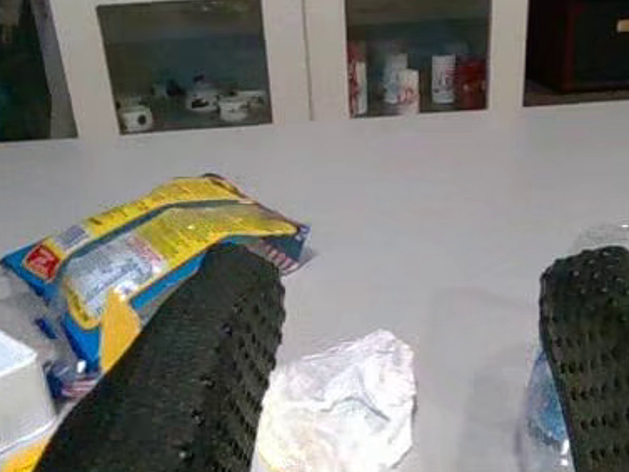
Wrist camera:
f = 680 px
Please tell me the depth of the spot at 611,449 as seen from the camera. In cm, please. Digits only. 7.9
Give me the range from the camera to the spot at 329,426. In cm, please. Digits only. 24.8
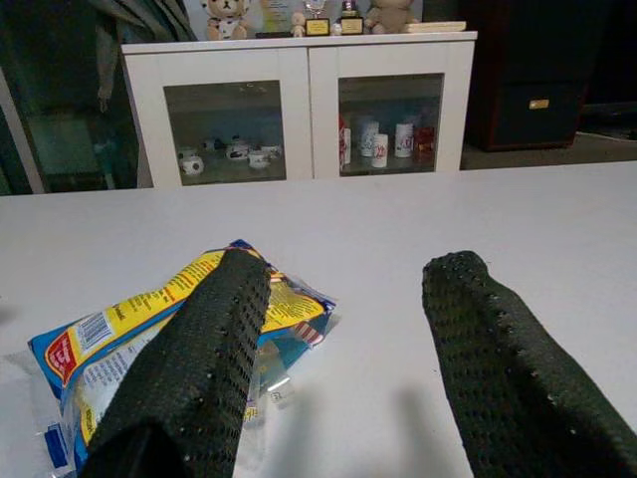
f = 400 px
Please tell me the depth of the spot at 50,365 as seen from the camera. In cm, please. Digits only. 18.7
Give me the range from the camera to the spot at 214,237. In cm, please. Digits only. 38.5
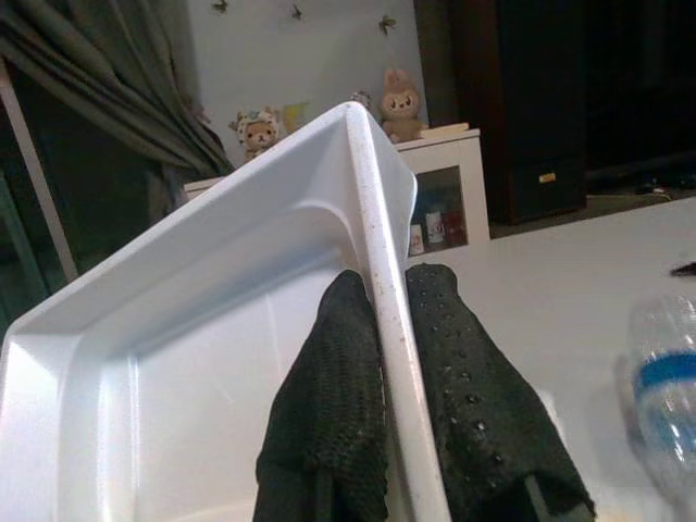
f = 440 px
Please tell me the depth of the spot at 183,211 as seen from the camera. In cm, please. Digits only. 12.7
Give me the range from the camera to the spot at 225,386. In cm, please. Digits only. 14.9
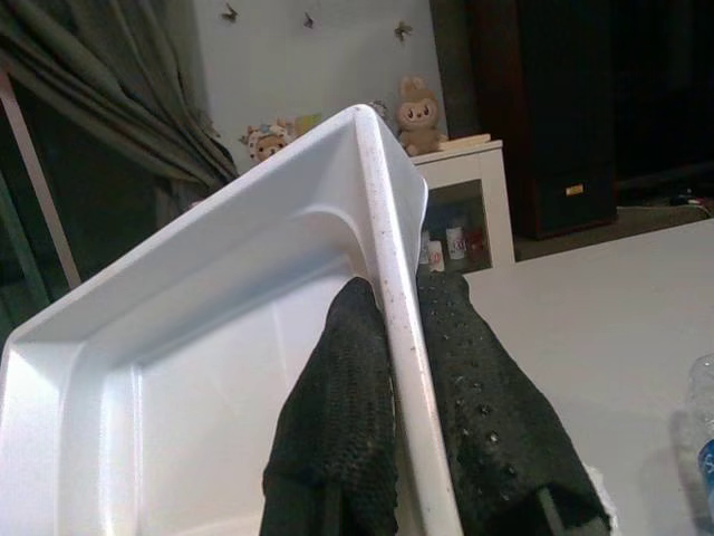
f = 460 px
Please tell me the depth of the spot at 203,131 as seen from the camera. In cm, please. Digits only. 121.0
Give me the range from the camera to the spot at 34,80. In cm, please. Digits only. 111.0
